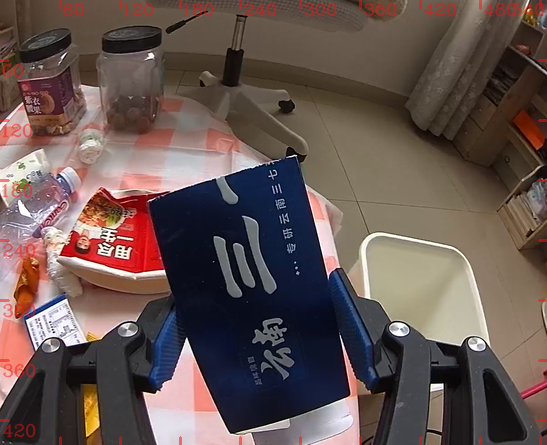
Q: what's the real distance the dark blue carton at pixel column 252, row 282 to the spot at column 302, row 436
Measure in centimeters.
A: 8.3 cm
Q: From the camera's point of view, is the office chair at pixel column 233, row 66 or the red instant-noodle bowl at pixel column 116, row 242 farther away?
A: the office chair
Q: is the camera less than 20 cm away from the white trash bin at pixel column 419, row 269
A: no
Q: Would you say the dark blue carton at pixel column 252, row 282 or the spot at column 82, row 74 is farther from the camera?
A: the spot at column 82, row 74
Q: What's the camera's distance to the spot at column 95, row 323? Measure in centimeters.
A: 21.9 cm
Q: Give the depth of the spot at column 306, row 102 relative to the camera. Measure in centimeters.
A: 114.2 cm
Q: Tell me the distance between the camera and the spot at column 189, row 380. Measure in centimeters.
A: 21.6 cm
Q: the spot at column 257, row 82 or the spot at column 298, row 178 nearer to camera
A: the spot at column 298, row 178
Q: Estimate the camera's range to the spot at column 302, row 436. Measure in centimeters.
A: 10.3 cm
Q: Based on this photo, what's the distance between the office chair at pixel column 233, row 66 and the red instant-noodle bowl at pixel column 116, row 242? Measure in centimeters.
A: 65.7 cm
